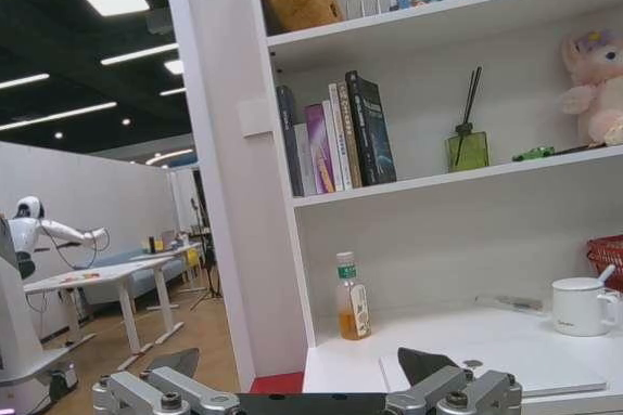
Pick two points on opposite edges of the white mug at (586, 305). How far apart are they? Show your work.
Actual size ≈ 11.1 cm
Edges: (586, 277), (586, 336)
Size in the image = 336 - 277 = 59 px
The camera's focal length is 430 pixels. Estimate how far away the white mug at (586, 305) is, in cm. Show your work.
Distance = focal length * actual size / size in the image = 430 * 11.1 / 59 = 80.9 cm
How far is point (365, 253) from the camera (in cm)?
118.7
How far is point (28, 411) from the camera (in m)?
2.681
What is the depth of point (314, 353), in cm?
95.2
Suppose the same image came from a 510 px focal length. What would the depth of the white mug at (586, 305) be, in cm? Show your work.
Distance = focal length * actual size / size in the image = 510 * 11.1 / 59 = 95.9 cm
